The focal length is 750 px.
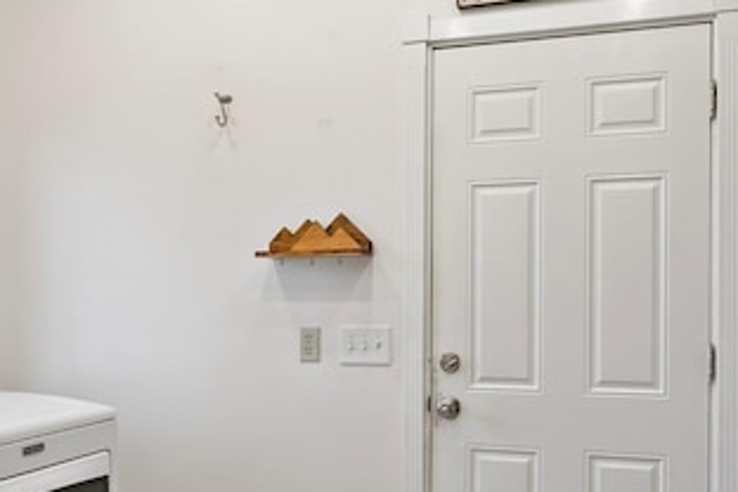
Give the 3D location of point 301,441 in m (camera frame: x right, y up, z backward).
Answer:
(-0.21, -0.63, -2.39)

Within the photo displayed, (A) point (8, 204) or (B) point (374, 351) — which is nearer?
(B) point (374, 351)

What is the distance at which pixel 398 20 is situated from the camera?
7.71ft

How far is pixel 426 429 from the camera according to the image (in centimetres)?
224

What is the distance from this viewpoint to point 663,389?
205cm

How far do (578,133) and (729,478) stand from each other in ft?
3.45

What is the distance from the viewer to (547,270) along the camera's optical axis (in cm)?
217

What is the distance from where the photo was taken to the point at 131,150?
267 cm

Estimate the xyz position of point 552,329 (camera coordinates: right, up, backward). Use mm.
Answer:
(542, -250, -2158)

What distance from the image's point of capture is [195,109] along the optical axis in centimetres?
259

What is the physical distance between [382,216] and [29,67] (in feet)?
4.84

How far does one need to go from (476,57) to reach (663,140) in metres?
0.60

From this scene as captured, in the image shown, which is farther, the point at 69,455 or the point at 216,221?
the point at 216,221

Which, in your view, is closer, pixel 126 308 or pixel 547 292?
pixel 547 292

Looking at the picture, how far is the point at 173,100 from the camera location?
2622 mm

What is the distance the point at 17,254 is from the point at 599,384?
6.89 ft

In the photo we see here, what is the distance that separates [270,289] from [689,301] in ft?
4.22

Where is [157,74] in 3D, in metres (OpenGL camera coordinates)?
(-0.72, 0.58, -2.65)

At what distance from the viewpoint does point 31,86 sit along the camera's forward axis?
282 centimetres

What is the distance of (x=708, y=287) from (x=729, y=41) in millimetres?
675

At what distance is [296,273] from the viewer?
7.96 ft
